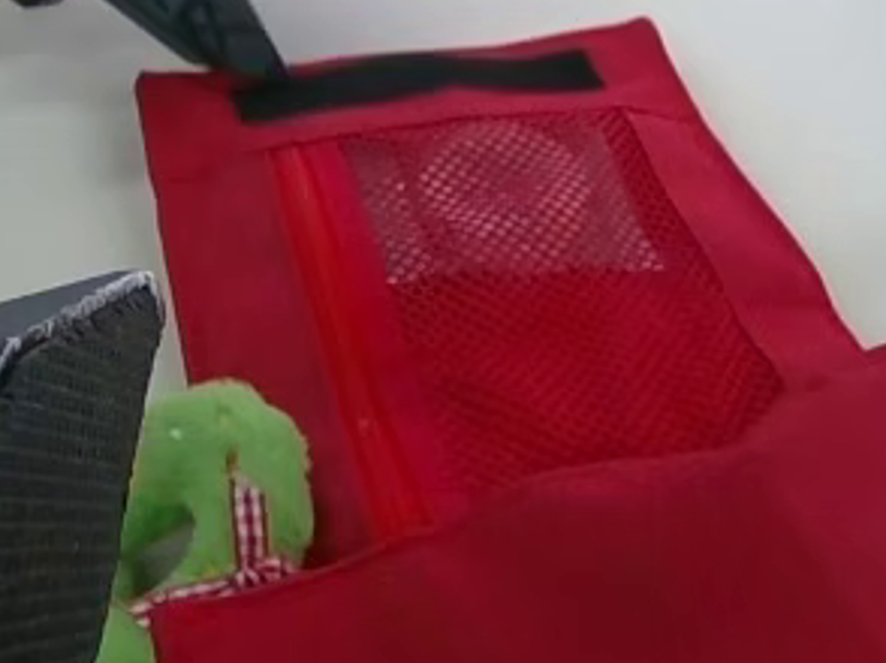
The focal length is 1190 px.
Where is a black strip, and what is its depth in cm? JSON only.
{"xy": [384, 79], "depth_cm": 39.4}
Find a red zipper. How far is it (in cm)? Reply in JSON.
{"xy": [390, 489], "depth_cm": 26.8}
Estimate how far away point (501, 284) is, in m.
0.326
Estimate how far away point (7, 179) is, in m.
0.343
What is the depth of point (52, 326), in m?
0.080
